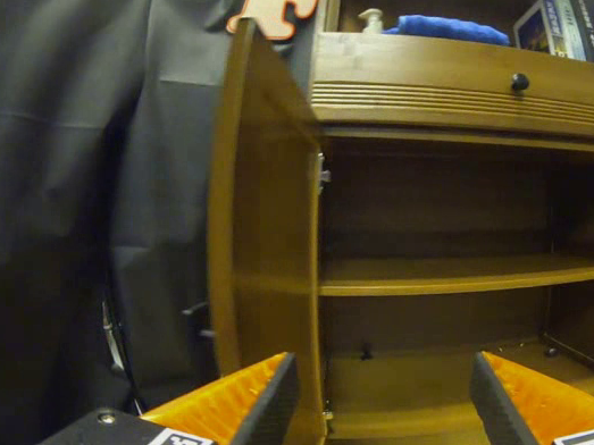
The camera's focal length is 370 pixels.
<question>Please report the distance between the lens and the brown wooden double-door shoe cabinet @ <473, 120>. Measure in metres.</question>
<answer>0.388</answer>
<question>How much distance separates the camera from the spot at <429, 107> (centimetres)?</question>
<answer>39.6</answer>
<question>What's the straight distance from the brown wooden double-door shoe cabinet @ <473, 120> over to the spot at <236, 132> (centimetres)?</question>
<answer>33.8</answer>
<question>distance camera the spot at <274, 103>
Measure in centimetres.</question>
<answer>22.6</answer>
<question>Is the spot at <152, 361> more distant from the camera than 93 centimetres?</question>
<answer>No</answer>
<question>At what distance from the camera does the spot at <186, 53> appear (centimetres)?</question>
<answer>67.5</answer>
